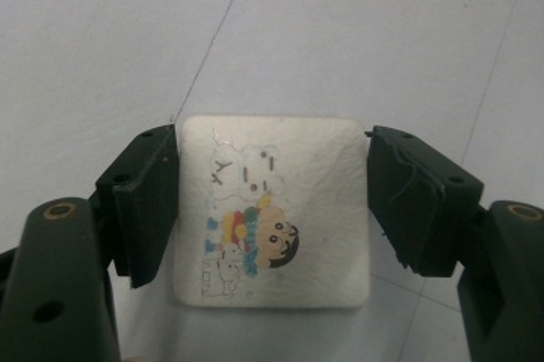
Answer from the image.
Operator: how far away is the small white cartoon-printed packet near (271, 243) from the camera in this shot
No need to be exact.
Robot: 9 centimetres from the camera.
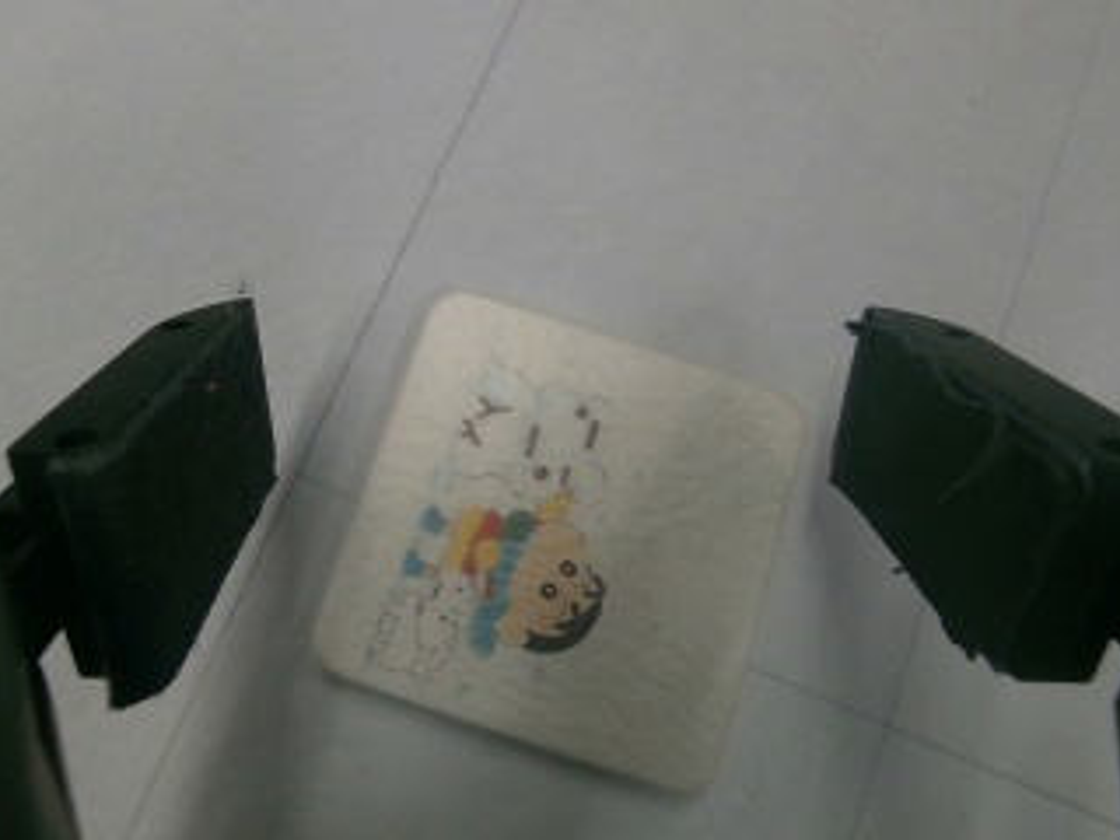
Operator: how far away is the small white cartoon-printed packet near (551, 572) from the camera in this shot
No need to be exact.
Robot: 10 centimetres from the camera.
